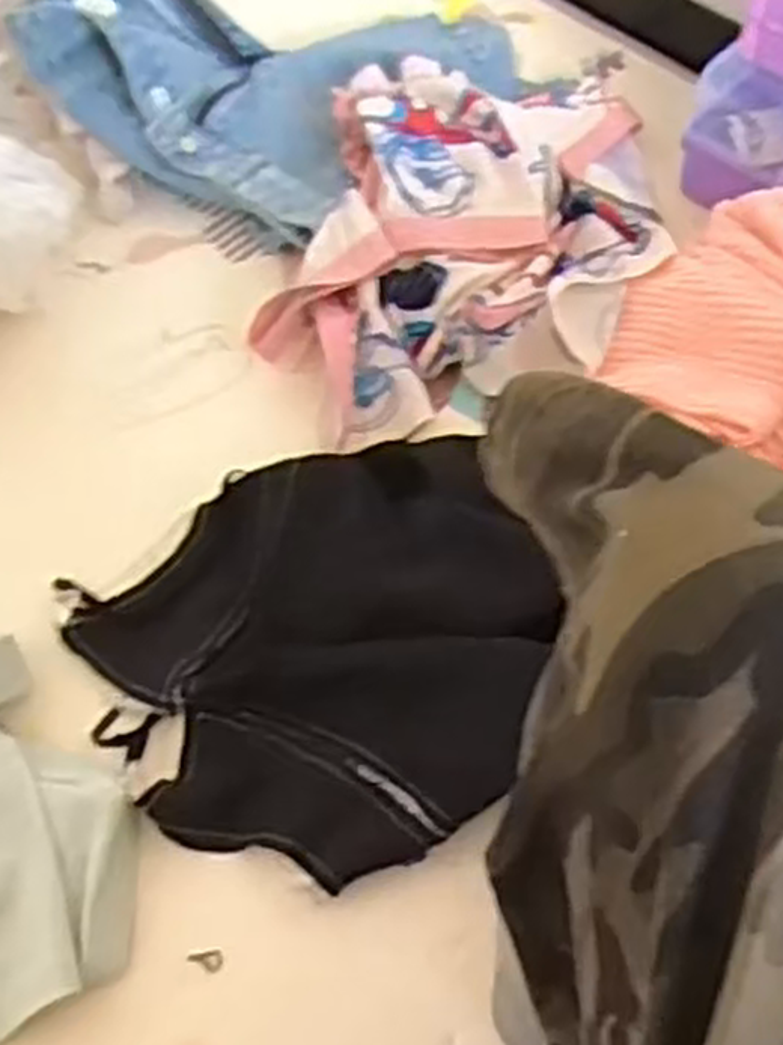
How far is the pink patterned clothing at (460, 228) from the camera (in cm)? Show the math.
Endpoints: (305, 249), (675, 249)
Actual size ≈ 29.1 cm
Size in pixels = 675 - 305 = 370 px
Focal length ≈ 1170 px
Depth = focal length × actual size / size in pixels = 1170 × 29.1 / 370 = 92.0 cm
